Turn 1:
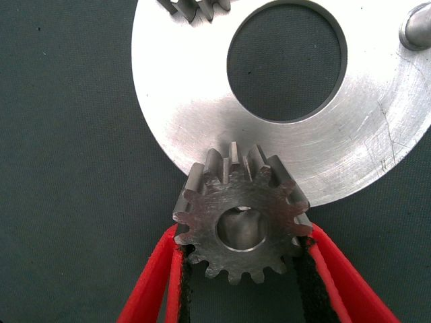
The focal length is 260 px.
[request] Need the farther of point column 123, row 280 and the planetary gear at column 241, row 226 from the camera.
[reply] Point column 123, row 280.
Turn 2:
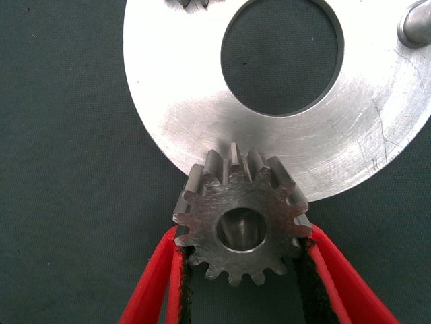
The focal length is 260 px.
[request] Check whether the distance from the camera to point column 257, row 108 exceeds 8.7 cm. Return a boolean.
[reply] True
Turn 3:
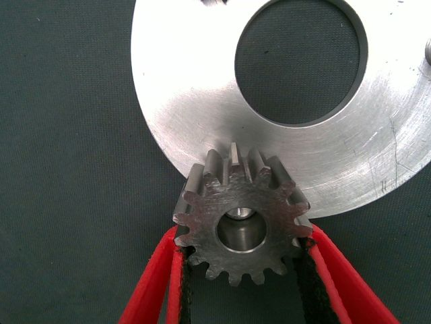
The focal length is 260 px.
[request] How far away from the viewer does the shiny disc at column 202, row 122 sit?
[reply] 11.0 cm.
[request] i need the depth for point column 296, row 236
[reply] 7.7 cm.
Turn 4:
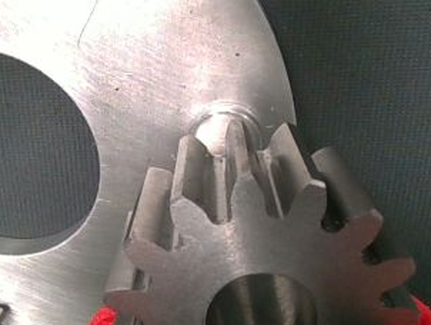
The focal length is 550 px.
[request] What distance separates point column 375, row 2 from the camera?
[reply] 10.9 cm.
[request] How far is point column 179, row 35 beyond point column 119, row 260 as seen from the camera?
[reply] 3.0 cm.
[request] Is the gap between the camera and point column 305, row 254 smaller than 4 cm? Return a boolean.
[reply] False
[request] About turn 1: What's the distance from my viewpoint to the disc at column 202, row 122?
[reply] 11.8 cm.
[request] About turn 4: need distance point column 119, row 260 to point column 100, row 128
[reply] 4.5 cm.
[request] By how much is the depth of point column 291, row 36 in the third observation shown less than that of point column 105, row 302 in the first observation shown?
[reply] 6.1 cm.
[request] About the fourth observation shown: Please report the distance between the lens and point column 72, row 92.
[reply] 11.1 cm.
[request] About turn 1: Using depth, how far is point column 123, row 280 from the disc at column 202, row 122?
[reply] 10.9 cm.
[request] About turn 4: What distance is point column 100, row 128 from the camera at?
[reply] 11.4 cm.
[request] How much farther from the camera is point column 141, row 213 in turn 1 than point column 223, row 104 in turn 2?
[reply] 2.8 cm.
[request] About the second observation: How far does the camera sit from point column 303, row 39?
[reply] 10.9 cm.
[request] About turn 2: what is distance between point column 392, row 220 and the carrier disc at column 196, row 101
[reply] 11.5 cm.
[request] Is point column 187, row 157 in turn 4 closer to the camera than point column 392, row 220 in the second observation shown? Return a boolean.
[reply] True
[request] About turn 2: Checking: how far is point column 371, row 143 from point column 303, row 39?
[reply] 5.4 cm.
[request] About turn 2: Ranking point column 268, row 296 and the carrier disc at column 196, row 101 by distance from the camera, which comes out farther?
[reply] Point column 268, row 296.
